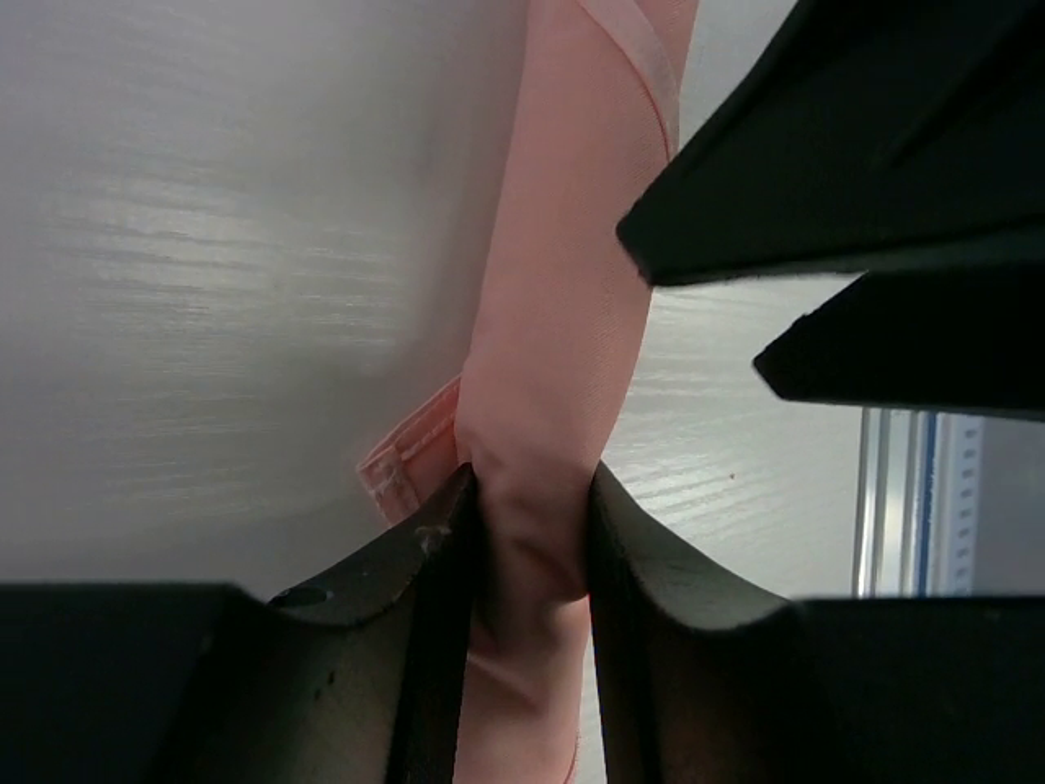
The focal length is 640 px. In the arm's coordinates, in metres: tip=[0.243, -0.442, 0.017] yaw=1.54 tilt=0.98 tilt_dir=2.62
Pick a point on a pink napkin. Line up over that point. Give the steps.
Pink napkin: pixel (528, 415)
Spot straight below the gripper: (500, 468)
Offset right in the picture: about -0.011 m, after correcting for the viewing angle (in raw pixels, the point is right of the landing spot)
Offset up in the picture: about 0.016 m
Picture right, in the arm's axes = (cos(yaw), sin(yaw)) = (cos(1.54), sin(1.54)) = (0.031, 1.000)
Picture up, in the arm's axes = (-sin(yaw), cos(yaw)) = (-1.000, 0.031)
Move = offset right * picture right + offset up * picture up = -0.011 * (0.031, 1.000) + 0.016 * (-1.000, 0.031) = (-0.016, -0.011) m
Target = tip + move = (0.243, -0.442) + (-0.016, -0.011) = (0.227, -0.453) m
Distance to move = sqrt((-0.016)^2 + (-0.011)^2) = 0.019 m
Lined up to begin with (within 0.02 m)? 0.019 < 0.02, so yes
